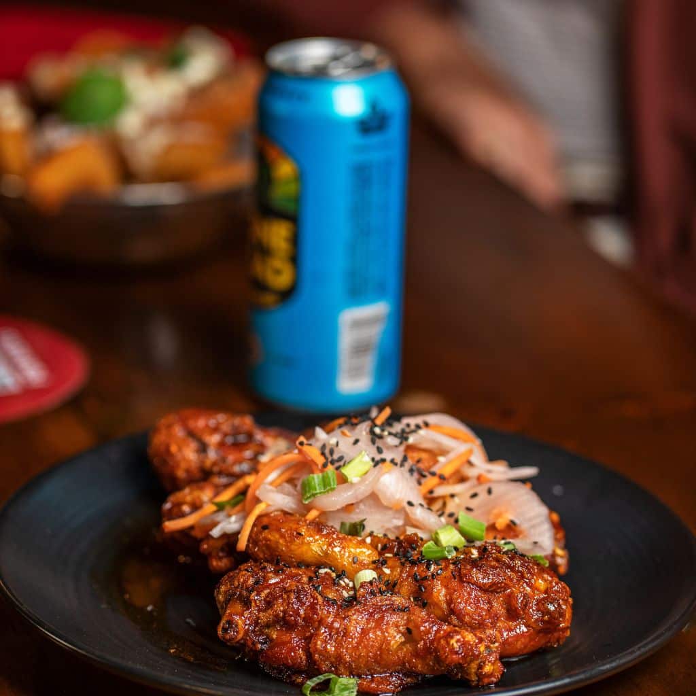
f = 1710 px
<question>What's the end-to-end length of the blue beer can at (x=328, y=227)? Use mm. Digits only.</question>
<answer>153</answer>
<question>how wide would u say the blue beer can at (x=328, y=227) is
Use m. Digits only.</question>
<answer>0.062</answer>
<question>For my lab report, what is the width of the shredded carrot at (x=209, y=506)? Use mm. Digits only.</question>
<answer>4</answer>
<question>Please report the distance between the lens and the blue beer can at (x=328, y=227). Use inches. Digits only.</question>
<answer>27.7</answer>
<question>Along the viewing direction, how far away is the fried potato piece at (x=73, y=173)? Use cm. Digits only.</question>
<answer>83.0</answer>
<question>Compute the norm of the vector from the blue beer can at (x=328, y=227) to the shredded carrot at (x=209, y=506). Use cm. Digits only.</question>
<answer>16.4</answer>
